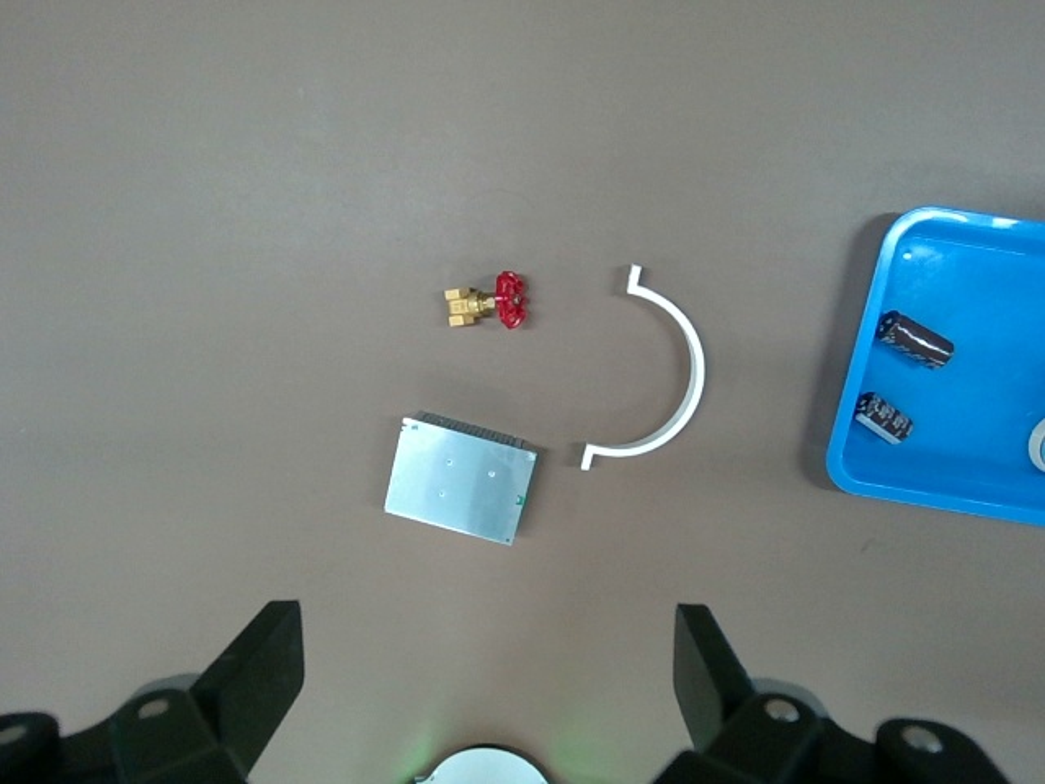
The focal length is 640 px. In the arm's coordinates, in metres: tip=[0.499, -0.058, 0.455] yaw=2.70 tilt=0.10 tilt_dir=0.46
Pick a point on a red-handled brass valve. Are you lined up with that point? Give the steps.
Red-handled brass valve: at (466, 302)
Going straight down, the gripper lands at: (547, 383)
Offset right in the picture ~ -0.073 m
Offset up in the picture ~ 0.079 m
Picture right, in the arm's axes = (cos(yaw), sin(yaw)) = (cos(2.70), sin(2.70)) = (-0.904, 0.427)
Picture up, in the arm's axes = (-sin(yaw), cos(yaw)) = (-0.427, -0.904)
Move = offset right * picture right + offset up * picture up = -0.073 * (-0.904, 0.427) + 0.079 * (-0.427, -0.904) = (0.032, -0.103) m
Target = tip + move = (0.499, -0.058) + (0.032, -0.103) = (0.531, -0.161) m
Length of the move = sqrt(0.032**2 + (-0.103)**2) = 0.108 m
Lined up (within 0.02 m)? 0.108 >= 0.02, so no
